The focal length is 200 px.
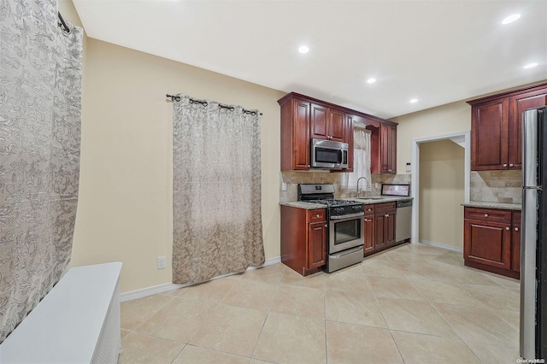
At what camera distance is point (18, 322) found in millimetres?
847

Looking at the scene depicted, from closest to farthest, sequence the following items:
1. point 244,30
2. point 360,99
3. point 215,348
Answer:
1. point 215,348
2. point 244,30
3. point 360,99

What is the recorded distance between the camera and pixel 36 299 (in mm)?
981

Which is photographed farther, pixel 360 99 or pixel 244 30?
pixel 360 99

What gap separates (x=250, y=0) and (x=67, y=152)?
5.56 feet

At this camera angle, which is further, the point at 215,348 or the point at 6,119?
the point at 215,348

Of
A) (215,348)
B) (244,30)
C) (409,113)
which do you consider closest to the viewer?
(215,348)

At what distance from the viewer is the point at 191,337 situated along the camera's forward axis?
1.63 meters

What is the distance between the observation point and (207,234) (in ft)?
8.02

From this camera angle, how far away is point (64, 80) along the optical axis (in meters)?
1.29

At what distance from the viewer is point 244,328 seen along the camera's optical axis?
1.72 meters

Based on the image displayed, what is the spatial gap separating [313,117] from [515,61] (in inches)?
91.6

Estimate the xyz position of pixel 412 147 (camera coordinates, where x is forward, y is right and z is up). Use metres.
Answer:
(4.10, 2.84, 0.71)

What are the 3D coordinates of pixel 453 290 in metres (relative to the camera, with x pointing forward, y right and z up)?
(2.29, 2.06, -1.25)

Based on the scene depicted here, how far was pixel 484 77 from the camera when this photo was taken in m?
2.63

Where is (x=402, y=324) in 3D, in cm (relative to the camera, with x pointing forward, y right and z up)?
(175, 112, -124)

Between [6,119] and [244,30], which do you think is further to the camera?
[244,30]

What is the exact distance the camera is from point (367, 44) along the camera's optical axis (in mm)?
2025

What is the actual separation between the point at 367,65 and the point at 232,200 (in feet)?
7.70

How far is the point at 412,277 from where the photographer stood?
2.63 m

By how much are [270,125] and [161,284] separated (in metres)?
2.48

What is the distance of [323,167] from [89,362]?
2.90 metres

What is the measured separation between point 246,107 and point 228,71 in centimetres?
49
